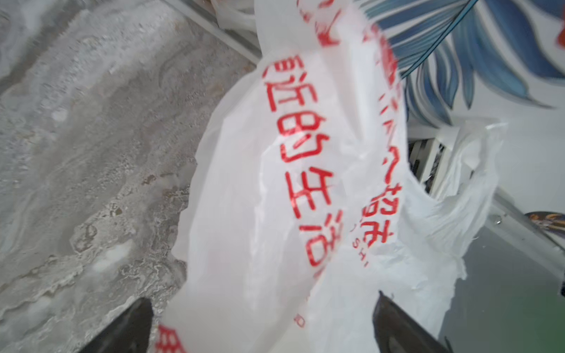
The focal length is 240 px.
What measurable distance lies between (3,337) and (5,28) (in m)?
0.216

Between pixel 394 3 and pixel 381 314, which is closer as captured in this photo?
pixel 381 314

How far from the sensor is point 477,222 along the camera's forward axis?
199 millimetres

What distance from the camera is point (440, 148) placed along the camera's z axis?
301 millimetres

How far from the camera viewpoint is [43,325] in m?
0.163

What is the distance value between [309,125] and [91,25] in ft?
0.744

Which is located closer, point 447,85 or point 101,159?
point 101,159

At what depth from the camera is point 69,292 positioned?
0.556ft

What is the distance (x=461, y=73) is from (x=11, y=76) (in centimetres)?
34.8

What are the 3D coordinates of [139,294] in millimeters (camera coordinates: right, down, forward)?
(-118, 91, 186)

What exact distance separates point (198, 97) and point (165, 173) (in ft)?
0.238

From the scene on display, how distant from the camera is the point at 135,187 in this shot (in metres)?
0.191

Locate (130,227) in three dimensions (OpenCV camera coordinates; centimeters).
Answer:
(-12.7, 3.9, 18.7)

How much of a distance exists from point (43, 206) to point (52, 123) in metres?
0.060

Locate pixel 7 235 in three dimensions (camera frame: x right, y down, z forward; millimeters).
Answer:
(-203, 41, 159)

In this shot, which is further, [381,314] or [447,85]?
[447,85]

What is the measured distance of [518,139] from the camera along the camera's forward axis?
234mm

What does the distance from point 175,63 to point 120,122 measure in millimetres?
70

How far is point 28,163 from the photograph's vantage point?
166 mm

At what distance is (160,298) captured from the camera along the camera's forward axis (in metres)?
0.191

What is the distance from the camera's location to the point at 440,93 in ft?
0.716
